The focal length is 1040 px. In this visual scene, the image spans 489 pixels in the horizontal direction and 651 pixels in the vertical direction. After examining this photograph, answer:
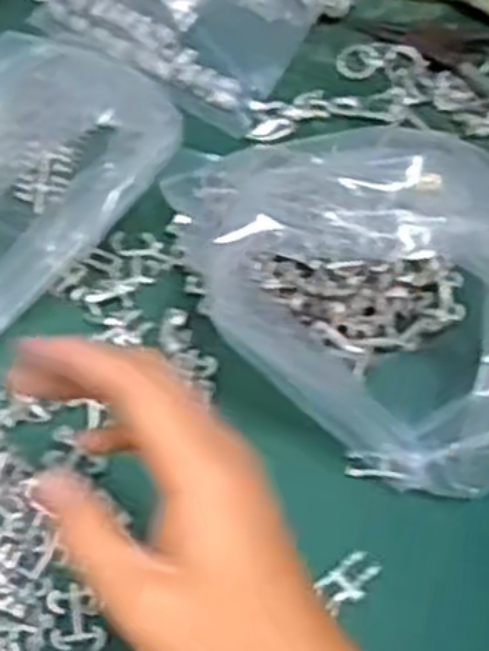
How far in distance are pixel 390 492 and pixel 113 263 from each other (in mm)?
171

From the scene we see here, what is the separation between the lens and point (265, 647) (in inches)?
11.05

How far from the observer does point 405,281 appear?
49.0 cm

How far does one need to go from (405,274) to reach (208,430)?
21.4cm

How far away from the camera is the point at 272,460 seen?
472mm

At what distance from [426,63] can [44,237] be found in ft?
0.81

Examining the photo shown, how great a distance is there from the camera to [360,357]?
47.6 cm

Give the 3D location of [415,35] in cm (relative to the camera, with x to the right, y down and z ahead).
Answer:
(9.6, -16.4, 59.5)

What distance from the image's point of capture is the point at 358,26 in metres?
0.61

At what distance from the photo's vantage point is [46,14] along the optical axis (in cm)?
59.7

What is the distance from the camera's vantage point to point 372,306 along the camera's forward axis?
49.1cm

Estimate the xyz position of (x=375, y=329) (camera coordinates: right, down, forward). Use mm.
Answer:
(60, 2, 484)

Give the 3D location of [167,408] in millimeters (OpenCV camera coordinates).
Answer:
(-22, 24, 298)

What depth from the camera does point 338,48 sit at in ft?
1.98

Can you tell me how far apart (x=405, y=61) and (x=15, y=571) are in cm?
35.3

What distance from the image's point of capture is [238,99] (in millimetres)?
569
